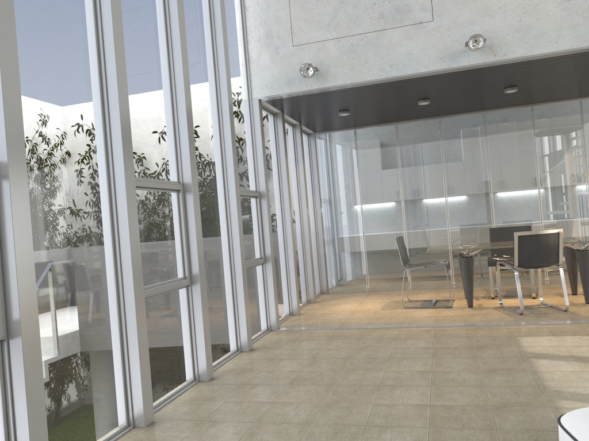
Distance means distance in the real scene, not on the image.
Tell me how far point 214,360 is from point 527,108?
19.6 feet

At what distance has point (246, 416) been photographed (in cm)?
328

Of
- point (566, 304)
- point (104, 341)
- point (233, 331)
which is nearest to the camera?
point (104, 341)

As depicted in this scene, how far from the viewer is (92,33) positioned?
127 inches

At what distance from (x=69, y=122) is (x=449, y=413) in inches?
111

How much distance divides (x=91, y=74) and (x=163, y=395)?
7.40 ft

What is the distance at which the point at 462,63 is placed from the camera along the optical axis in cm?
527

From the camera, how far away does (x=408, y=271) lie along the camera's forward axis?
8.18m

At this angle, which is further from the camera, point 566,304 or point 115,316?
point 566,304

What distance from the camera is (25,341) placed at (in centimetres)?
237

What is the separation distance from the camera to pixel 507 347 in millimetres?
4383

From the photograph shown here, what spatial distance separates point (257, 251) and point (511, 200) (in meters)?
4.23

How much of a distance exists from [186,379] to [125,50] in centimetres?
250

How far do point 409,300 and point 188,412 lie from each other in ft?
14.2

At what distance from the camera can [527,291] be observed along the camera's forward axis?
23.4 feet

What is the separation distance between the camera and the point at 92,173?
123 inches

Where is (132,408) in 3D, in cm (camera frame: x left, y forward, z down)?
(104, 325, 120)

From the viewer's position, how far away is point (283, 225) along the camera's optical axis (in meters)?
6.77

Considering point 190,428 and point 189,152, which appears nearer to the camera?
point 190,428

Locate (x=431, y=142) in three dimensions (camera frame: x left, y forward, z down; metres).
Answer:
(-2.15, 8.01, -1.23)

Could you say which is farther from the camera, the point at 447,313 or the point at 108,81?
the point at 447,313

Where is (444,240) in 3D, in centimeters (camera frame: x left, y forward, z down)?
(-235, 797, 32)

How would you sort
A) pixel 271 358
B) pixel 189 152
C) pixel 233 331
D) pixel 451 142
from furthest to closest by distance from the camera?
1. pixel 451 142
2. pixel 233 331
3. pixel 271 358
4. pixel 189 152
